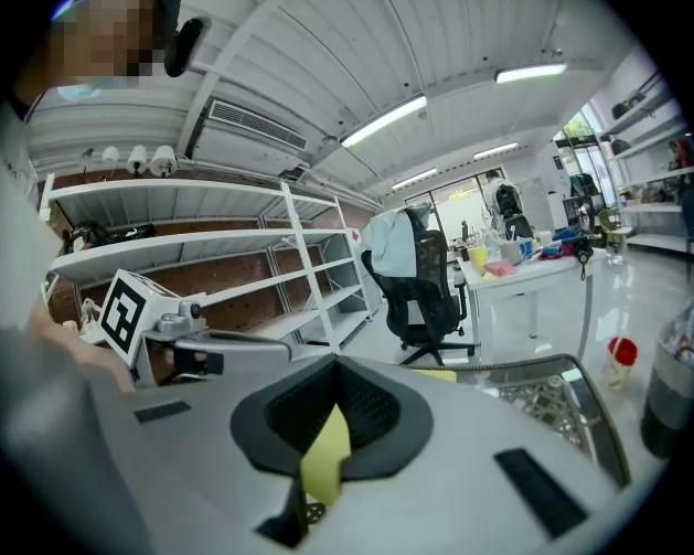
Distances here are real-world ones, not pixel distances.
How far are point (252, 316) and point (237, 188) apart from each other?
1.305m

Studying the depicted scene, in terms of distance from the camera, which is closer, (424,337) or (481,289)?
(481,289)

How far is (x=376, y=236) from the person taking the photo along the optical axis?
2.891 feet

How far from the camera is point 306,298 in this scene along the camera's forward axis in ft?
7.825

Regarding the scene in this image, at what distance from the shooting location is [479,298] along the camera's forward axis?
0.525 meters

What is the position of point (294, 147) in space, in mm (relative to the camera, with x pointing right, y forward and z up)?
(-648, 1714, 1637)

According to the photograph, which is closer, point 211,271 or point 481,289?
point 481,289

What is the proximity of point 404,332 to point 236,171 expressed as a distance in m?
2.478

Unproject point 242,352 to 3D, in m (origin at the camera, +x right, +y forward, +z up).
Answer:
(-0.090, 0.122, -0.065)

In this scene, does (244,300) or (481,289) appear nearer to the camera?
(481,289)

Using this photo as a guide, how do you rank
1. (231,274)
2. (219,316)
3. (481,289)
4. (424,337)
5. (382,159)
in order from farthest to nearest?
(382,159) → (231,274) → (219,316) → (424,337) → (481,289)

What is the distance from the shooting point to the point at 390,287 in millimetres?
1086

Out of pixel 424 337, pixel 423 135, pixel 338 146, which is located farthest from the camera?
pixel 423 135

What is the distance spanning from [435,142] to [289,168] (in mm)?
2987

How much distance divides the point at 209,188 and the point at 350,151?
2.482 metres

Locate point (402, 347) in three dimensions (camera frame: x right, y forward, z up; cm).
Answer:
(55.3, 155.8, -69.3)

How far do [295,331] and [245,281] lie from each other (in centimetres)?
87.1

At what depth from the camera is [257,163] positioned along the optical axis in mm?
1726

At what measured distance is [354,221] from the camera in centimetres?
426.9

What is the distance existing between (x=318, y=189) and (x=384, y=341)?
2.741 metres

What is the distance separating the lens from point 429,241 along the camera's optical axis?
821 millimetres

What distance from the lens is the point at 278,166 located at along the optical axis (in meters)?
1.941

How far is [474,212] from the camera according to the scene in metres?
4.056
